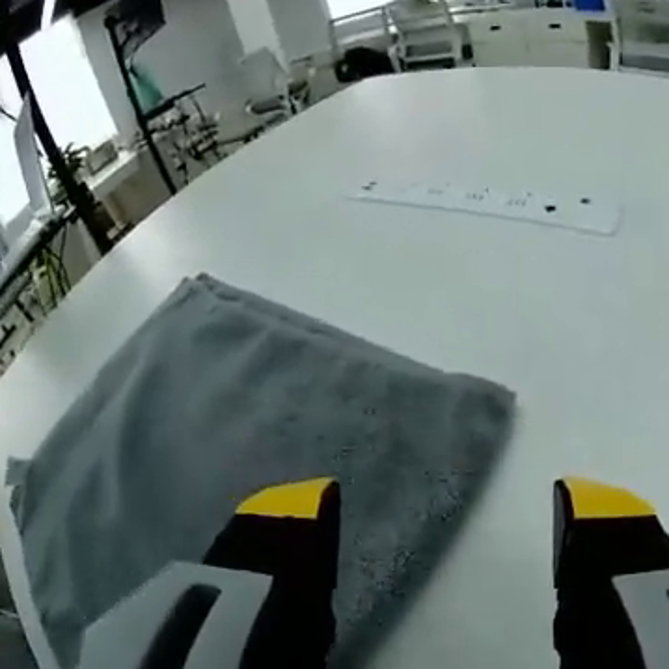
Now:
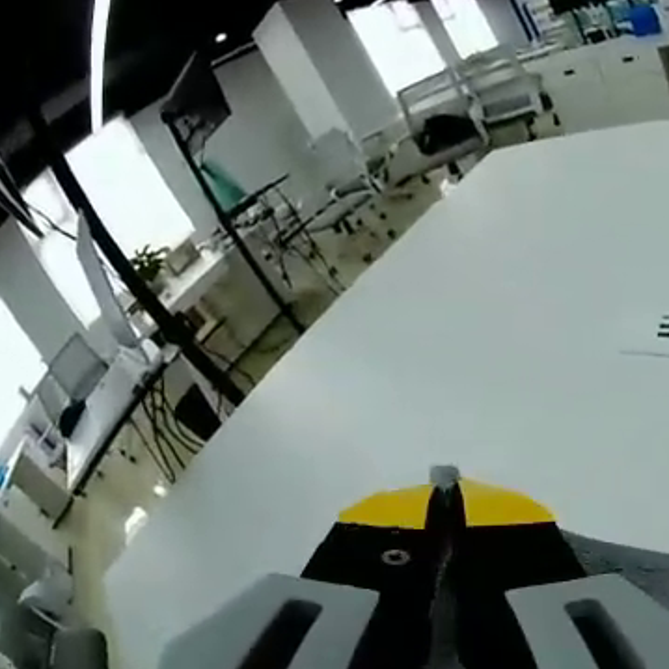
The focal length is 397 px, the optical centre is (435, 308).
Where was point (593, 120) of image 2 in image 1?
hidden
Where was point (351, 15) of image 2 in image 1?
out of view
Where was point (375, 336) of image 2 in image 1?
[205, 197]
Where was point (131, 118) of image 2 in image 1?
[78, 18]
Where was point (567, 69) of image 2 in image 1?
[494, 25]
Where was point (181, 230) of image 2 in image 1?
[105, 131]
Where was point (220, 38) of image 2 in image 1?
out of view
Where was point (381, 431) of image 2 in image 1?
[180, 248]
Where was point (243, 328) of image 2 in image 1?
hidden
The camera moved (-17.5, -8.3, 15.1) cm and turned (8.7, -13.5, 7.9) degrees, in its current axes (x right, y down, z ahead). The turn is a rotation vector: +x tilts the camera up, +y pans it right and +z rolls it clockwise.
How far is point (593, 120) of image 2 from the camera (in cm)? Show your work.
Match in image 1: hidden, so can't triangulate
Estimated depth ≈ 219.5 cm
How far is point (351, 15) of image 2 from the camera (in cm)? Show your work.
Match in image 1: out of view, so can't triangulate
Estimated depth ≈ 423.3 cm
